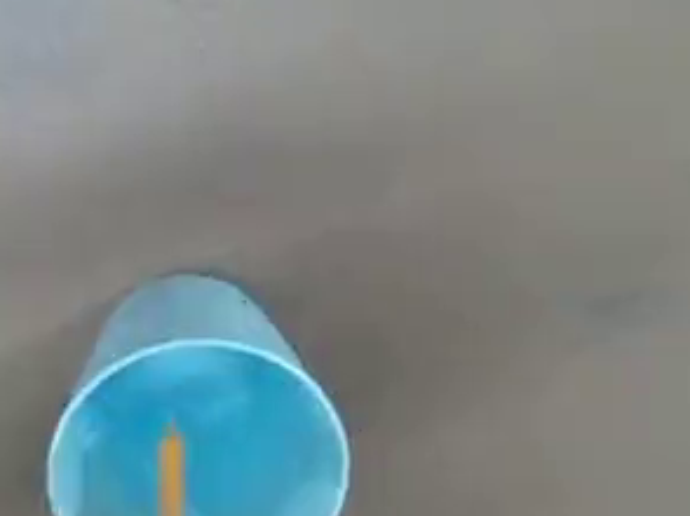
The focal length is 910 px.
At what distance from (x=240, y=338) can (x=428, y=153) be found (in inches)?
4.54

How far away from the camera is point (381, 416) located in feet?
1.050

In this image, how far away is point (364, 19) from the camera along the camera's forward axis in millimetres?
292

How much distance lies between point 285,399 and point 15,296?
9.3 centimetres

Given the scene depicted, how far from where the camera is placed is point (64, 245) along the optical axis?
0.282 meters

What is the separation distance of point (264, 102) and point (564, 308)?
12.7cm

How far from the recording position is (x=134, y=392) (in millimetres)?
287

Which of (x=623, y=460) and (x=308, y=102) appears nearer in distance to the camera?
(x=308, y=102)

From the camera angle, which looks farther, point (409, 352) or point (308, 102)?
point (409, 352)

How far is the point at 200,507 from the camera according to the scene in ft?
0.840

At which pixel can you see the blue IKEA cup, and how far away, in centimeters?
(200,439), 28.7 centimeters

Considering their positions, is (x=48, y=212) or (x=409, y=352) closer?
(x=48, y=212)

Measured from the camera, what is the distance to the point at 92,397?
26.9 centimetres

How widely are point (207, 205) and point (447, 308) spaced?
0.090 meters

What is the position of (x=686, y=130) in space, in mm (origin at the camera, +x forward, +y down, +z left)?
(325, -42, -112)

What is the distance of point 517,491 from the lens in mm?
339

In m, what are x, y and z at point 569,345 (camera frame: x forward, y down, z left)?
(0.332, 0.032, -0.078)

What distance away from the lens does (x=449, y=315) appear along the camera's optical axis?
0.319 meters
